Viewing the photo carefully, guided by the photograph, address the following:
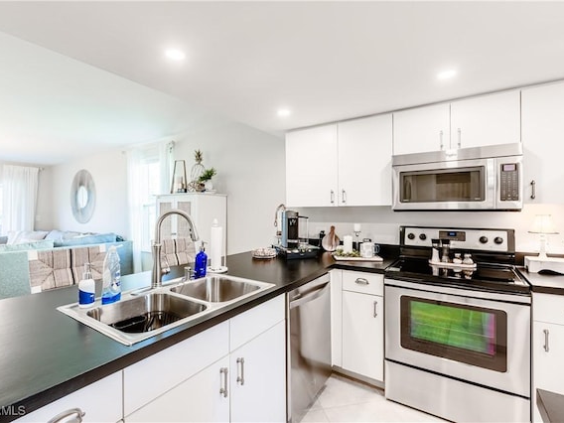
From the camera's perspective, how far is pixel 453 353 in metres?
1.73

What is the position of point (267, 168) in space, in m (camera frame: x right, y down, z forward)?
(-0.18, -0.52, 3.37)

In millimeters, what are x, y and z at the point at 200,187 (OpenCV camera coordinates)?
(-1065, -315, 3594)

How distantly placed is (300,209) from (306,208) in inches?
3.1

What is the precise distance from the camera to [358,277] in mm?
2066

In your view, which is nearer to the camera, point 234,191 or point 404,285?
point 404,285

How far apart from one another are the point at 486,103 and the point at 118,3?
2.26 m

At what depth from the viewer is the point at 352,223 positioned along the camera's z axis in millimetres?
2816

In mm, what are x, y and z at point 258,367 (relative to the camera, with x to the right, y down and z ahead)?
(-118, 776, 1384)

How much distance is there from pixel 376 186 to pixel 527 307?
1226mm

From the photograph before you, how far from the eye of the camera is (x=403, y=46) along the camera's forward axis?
145 cm

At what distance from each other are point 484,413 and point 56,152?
23.3ft

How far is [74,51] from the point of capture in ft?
4.75

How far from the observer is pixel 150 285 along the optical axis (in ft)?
4.89

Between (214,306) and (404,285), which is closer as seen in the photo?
(214,306)

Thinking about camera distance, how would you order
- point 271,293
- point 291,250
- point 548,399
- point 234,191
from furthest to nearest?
point 234,191 → point 291,250 → point 271,293 → point 548,399

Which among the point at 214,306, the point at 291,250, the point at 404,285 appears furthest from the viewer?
the point at 291,250

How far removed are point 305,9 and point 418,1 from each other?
17.8 inches

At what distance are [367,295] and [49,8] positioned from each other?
91.1 inches

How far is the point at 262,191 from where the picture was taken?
3411 millimetres

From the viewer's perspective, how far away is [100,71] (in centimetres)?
232

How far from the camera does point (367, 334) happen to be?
2.03 m

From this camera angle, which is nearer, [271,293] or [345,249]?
[271,293]
